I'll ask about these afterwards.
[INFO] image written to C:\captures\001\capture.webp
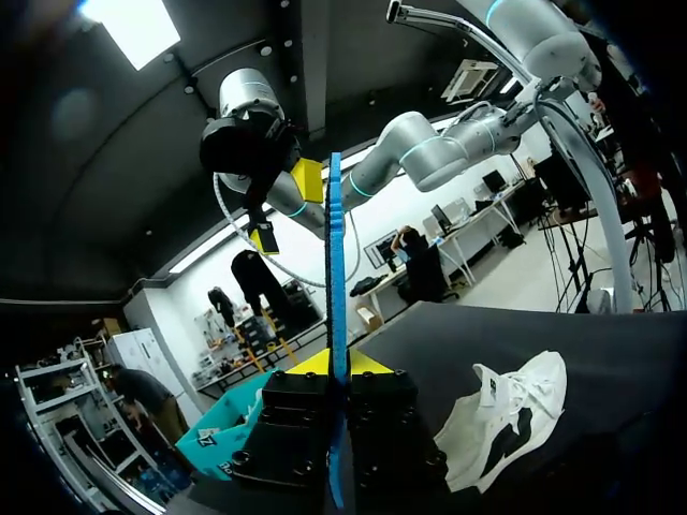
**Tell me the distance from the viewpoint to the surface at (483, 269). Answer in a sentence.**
The camera sees the surface at (483, 269) at a depth of 9.6 feet.

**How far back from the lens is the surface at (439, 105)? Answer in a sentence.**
The surface at (439, 105) is at a depth of 10.9 feet.

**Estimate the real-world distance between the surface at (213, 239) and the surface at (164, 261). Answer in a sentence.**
The straight-line distance between the surface at (213, 239) and the surface at (164, 261) is 3.3 feet.

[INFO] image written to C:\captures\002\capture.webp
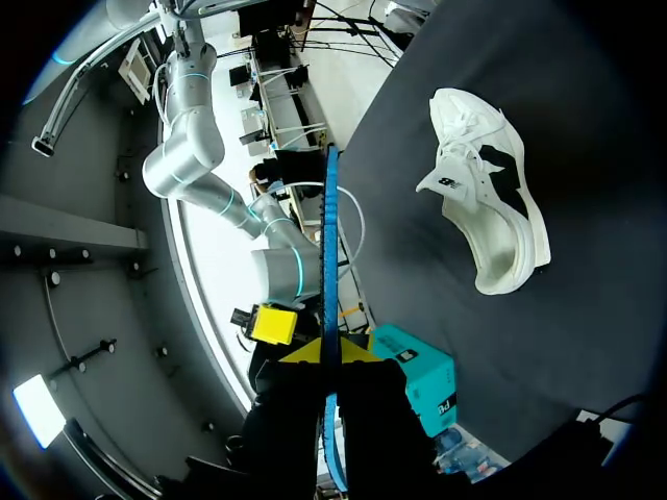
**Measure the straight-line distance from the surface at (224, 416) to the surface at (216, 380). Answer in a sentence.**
A straight line from the surface at (224, 416) to the surface at (216, 380) would be 2.4 feet long.

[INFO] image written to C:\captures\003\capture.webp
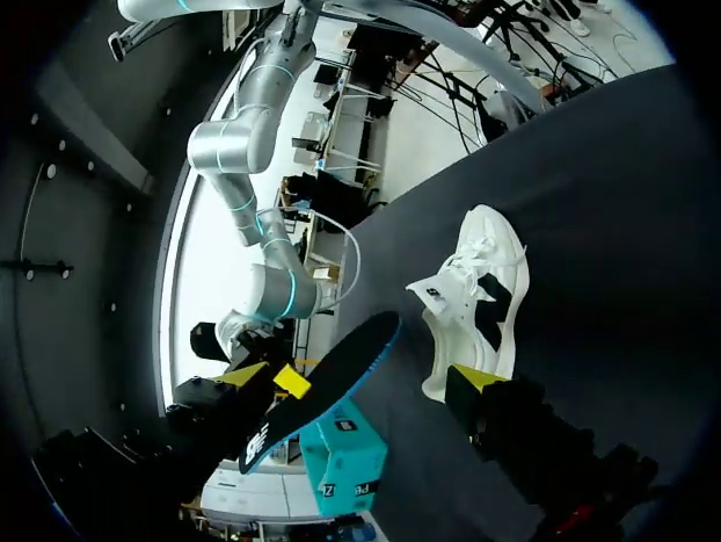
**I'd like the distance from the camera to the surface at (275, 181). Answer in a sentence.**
From the viewpoint of this photo, the surface at (275, 181) is 10.6 feet away.

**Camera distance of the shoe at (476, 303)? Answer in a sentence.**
Along the camera's viewing axis, the shoe at (476, 303) is 0.9 feet out.

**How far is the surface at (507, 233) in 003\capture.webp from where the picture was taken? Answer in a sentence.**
Looking through the camera, the surface at (507, 233) in 003\capture.webp is about 1.0 feet away.

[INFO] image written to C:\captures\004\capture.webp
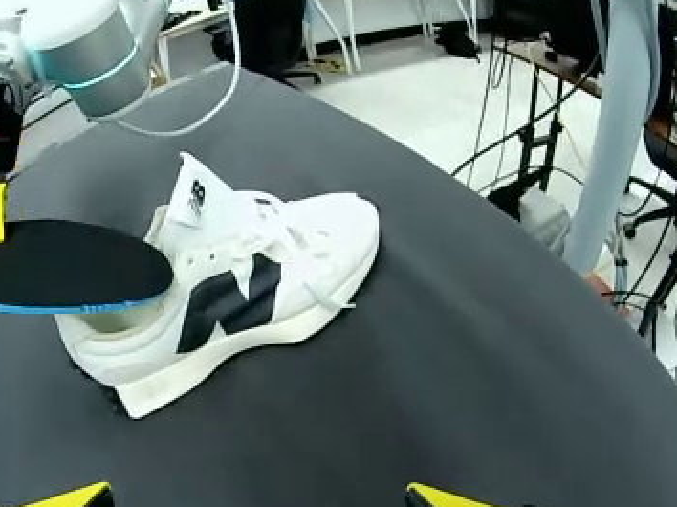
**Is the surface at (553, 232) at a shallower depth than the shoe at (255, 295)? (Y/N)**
N.

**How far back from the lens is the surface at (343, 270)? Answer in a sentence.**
Measured from the camera, the surface at (343, 270) is 1.1 feet away.

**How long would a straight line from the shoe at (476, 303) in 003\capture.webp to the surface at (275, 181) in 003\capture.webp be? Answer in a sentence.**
The shoe at (476, 303) in 003\capture.webp and the surface at (275, 181) in 003\capture.webp are 11.5 feet apart.

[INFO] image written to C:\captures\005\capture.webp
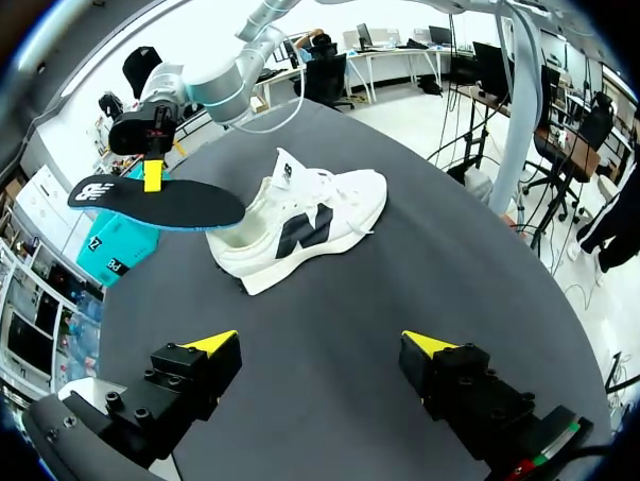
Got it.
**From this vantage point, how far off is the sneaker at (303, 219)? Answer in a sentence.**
The estimated depth of the sneaker at (303, 219) from the camera is 1.0 feet.

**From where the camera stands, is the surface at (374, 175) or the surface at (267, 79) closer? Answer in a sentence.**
Depth-wise, of the surface at (374, 175) and the surface at (267, 79), the nearer is the surface at (374, 175).

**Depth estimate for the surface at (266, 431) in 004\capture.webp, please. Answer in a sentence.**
The depth at the surface at (266, 431) in 004\capture.webp is 0.9 feet.

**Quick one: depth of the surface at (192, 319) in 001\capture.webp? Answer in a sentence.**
The camera is separated from the surface at (192, 319) in 001\capture.webp by 10.4 feet.

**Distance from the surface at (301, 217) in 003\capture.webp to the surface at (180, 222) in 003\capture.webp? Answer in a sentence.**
Taking depth into account, the surface at (180, 222) in 003\capture.webp and the surface at (301, 217) in 003\capture.webp are 5.5 feet apart.

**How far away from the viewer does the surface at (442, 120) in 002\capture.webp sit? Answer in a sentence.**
Along the camera's viewing axis, the surface at (442, 120) in 002\capture.webp is 0.8 feet out.

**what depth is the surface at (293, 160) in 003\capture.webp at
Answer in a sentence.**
The range from the camera to the surface at (293, 160) in 003\capture.webp is 10.8 feet.

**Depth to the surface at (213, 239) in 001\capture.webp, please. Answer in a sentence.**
Looking through the camera, the surface at (213, 239) in 001\capture.webp is about 9.6 feet away.

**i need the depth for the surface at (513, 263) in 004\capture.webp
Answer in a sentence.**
The distance between the camera and the surface at (513, 263) in 004\capture.webp comes out to 1.2 feet.

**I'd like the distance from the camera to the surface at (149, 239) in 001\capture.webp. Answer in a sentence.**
In camera coordinates, the surface at (149, 239) in 001\capture.webp has a depth of 9.0 feet.

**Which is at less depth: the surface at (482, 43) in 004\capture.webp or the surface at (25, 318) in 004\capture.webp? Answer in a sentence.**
Of the surface at (25, 318) in 004\capture.webp and the surface at (482, 43) in 004\capture.webp, the one nearer the lens is the surface at (25, 318) in 004\capture.webp.

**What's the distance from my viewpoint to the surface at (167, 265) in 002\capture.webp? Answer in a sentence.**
From where the picture was taken, the surface at (167, 265) in 002\capture.webp is about 8.3 feet away.

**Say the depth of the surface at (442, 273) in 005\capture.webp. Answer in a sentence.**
The z-distance from the camera to the surface at (442, 273) in 005\capture.webp is 0.9 feet.

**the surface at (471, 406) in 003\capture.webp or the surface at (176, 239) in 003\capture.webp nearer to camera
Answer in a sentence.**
Out of the surface at (471, 406) in 003\capture.webp and the surface at (176, 239) in 003\capture.webp, closest to the camera is the surface at (471, 406) in 003\capture.webp.

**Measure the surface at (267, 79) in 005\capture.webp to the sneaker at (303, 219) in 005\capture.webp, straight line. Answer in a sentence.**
distance from the surface at (267, 79) in 005\capture.webp to the sneaker at (303, 219) in 005\capture.webp is roughly 8.8 feet

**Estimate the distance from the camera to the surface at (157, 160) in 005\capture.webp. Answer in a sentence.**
The distance between the lens and the surface at (157, 160) in 005\capture.webp is 0.7 feet.

